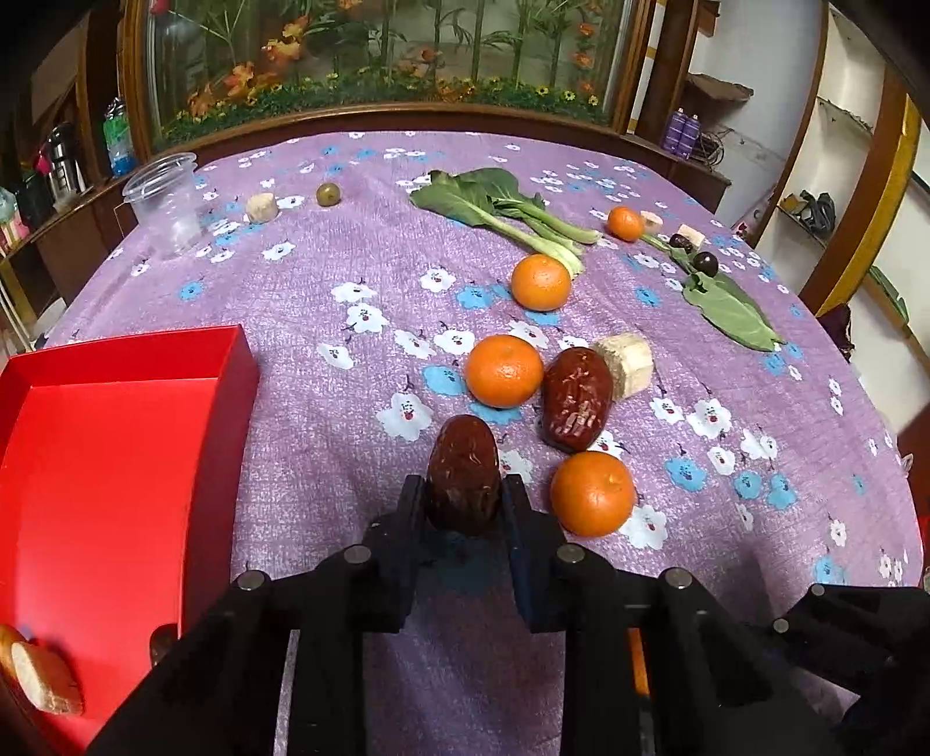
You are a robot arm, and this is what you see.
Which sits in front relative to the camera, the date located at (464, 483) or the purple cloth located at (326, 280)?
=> date
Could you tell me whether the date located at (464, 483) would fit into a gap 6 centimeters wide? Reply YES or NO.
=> YES
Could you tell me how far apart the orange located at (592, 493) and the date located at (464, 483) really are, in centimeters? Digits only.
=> 4.5
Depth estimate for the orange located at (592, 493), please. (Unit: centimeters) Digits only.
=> 11.5
